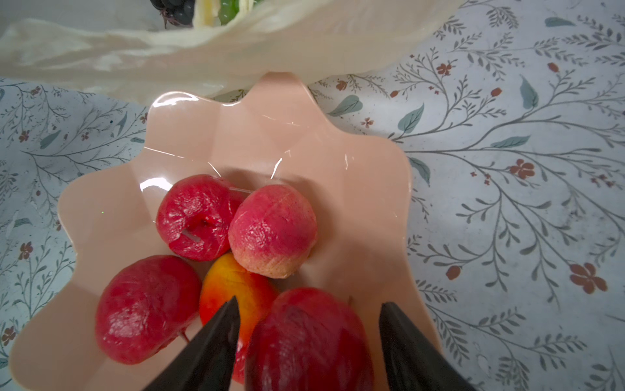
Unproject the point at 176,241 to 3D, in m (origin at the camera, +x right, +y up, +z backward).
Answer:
(-0.091, -0.032, -0.150)

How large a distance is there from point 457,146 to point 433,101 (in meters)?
0.047

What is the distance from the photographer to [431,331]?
0.101m

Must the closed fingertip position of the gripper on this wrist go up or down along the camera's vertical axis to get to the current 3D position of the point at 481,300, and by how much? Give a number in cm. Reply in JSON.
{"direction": "down", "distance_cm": 2.1}

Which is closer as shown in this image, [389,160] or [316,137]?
[389,160]

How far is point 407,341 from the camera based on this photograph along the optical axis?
0.237 feet

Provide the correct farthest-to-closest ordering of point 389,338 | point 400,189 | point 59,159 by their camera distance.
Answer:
1. point 59,159
2. point 400,189
3. point 389,338

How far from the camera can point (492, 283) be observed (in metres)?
0.155

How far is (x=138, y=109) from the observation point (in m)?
0.274

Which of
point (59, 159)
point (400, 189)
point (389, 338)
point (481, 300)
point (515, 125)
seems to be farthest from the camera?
point (59, 159)

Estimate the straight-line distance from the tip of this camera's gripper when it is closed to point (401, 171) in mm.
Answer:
83

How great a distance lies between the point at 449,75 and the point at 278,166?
181mm

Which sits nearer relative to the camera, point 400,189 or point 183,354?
point 183,354

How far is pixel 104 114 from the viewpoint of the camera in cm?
28.3

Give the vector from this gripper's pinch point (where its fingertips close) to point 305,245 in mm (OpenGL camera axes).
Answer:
(-3, 18, -47)

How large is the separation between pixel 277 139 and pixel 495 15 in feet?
0.815

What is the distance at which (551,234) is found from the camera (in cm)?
15.8

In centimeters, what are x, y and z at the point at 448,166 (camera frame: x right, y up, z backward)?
(11.7, 2.0, -18.4)

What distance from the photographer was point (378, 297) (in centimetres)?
12.9

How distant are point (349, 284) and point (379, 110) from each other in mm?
150

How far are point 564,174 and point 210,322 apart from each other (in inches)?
10.02

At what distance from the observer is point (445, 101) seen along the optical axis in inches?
7.94

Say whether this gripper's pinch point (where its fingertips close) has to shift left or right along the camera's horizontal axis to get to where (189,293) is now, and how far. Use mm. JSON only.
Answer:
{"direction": "left", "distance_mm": 79}

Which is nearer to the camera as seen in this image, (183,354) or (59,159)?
(183,354)

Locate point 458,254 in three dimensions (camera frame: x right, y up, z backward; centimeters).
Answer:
(11.2, -4.4, -16.4)

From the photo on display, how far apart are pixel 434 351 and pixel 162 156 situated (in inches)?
8.42

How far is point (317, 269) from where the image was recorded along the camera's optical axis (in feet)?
0.557
